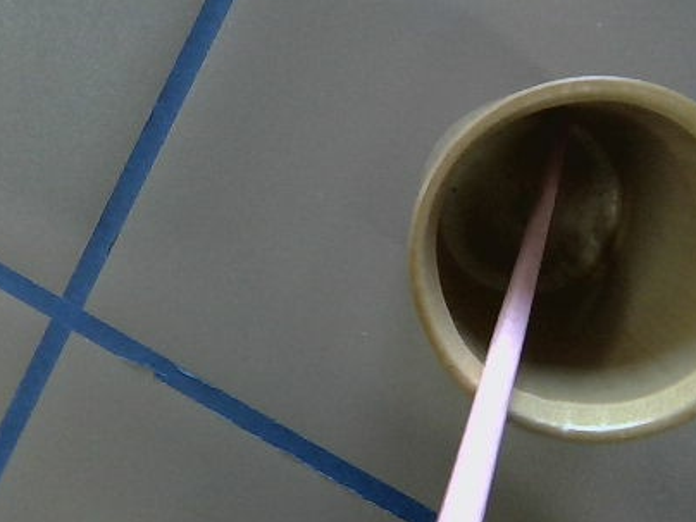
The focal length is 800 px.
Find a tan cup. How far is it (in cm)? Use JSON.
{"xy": [662, 266], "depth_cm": 23.9}
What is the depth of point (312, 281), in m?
0.322
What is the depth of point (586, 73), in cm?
30.1
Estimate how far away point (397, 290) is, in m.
0.318
